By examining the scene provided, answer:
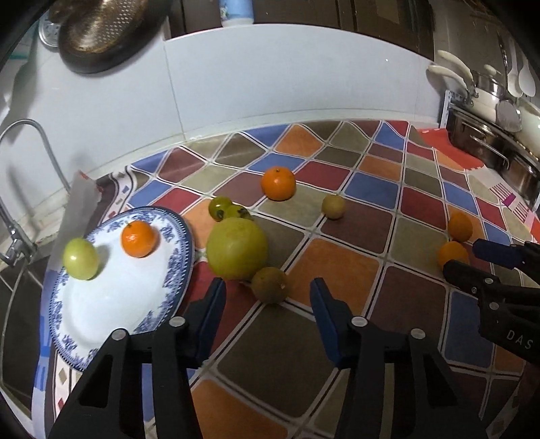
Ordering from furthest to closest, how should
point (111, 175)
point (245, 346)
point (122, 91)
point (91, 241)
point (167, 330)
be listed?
1. point (111, 175)
2. point (122, 91)
3. point (91, 241)
4. point (245, 346)
5. point (167, 330)

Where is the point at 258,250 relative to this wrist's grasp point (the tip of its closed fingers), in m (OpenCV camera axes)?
(-0.007, -0.019, 0.022)

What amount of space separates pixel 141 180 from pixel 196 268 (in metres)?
0.26

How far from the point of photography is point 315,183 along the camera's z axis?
0.876 ft

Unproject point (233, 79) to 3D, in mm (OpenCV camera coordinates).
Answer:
(-59, -261, 289)

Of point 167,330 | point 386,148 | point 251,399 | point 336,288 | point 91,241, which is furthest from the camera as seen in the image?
point 386,148

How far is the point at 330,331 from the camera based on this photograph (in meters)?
0.08

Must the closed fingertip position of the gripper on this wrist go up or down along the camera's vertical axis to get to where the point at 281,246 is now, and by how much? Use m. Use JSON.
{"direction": "up", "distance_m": 0.019}

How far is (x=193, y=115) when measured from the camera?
1.033ft

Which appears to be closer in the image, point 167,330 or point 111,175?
point 167,330

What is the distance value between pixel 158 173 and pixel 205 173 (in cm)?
9.9

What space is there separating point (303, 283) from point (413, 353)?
0.11 metres

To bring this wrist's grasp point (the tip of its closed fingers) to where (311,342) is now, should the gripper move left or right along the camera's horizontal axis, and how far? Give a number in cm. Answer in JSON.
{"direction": "right", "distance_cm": 3.0}

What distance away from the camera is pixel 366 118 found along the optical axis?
385 mm

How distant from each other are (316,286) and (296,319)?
0.172ft

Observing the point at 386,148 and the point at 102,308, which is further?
the point at 386,148

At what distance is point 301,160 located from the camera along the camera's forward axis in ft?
1.06

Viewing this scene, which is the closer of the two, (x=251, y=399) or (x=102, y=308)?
(x=251, y=399)

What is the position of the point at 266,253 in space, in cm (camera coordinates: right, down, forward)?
(-0.1, 1.8, 16.0)

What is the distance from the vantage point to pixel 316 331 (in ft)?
0.43

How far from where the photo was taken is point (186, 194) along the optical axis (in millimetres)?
281

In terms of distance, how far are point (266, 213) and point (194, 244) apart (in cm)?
8.5

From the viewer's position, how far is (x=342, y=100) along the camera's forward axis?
1.167 feet

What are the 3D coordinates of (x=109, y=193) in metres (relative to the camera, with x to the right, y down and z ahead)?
(-0.310, -0.071, 0.316)

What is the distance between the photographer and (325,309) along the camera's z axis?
0.09 m

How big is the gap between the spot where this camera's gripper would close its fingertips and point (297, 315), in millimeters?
39

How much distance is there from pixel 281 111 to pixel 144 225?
1.036ft
